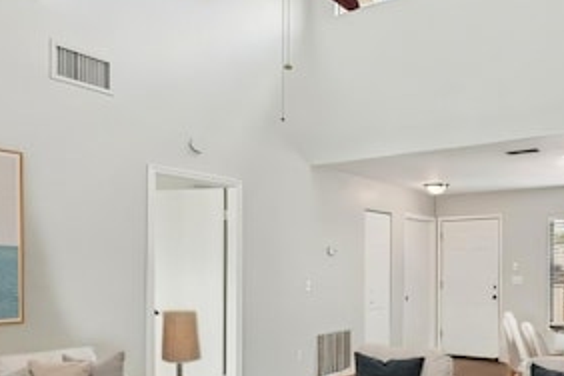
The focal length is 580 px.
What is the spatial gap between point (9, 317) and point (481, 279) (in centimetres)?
596

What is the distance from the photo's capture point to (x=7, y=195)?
4056 millimetres

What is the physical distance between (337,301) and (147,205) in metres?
2.52

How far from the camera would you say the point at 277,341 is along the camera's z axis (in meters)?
5.66

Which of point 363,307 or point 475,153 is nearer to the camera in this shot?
point 475,153

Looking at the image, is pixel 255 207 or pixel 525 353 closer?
pixel 525 353

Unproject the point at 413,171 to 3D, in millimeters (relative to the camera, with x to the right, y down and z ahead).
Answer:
(1471, -187, 6369)

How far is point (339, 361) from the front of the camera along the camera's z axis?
20.8 ft

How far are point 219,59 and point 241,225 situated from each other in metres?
1.45

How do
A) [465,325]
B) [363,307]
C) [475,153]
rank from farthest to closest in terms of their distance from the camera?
1. [465,325]
2. [363,307]
3. [475,153]

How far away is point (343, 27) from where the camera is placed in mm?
5574

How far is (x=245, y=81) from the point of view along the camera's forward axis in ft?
18.4

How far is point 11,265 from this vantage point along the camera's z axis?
159 inches

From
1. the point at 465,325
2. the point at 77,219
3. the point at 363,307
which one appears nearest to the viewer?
the point at 77,219

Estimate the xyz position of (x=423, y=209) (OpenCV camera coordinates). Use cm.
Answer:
(204, 30, 815)

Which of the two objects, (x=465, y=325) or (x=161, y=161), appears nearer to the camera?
(x=161, y=161)

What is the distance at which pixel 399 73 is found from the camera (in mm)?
5195

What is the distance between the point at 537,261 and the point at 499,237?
643mm

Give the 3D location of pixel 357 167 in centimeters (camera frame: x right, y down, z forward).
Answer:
(82, -21, 620)

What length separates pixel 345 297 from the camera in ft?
21.3

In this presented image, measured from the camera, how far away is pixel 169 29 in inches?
200

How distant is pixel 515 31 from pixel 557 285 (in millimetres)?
4127

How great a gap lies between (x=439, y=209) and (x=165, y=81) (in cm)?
478
